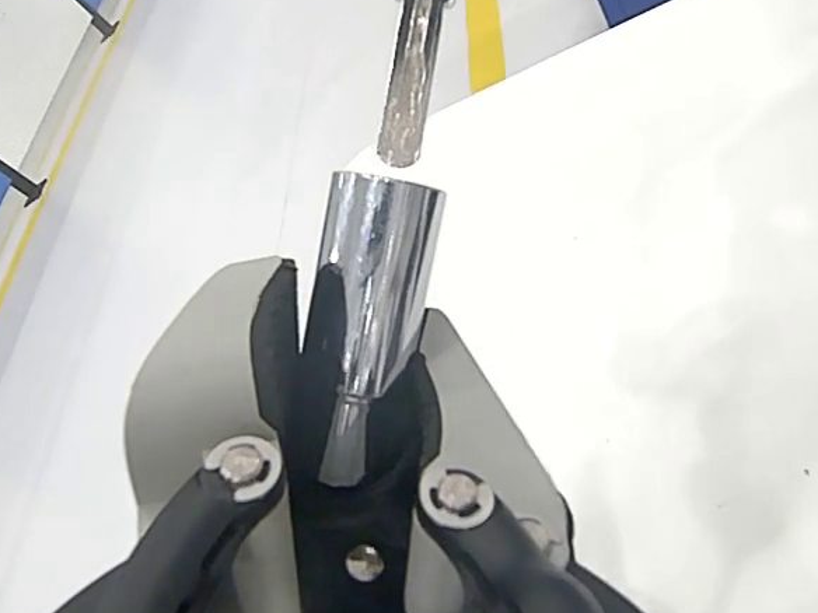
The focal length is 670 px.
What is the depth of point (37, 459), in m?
2.126
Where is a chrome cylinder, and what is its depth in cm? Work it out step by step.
Pixel: (377, 240)
Endpoints: (336, 484), (390, 178)
Span in pixels = √((390 − 336)² + (484 − 178)²) = 311 px
Actual span ≈ 5.1 cm
Depth = focal length × actual span ÷ span in pixels = 670 × 5.1 ÷ 311 = 11.0 cm
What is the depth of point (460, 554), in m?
0.083
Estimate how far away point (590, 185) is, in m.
0.550
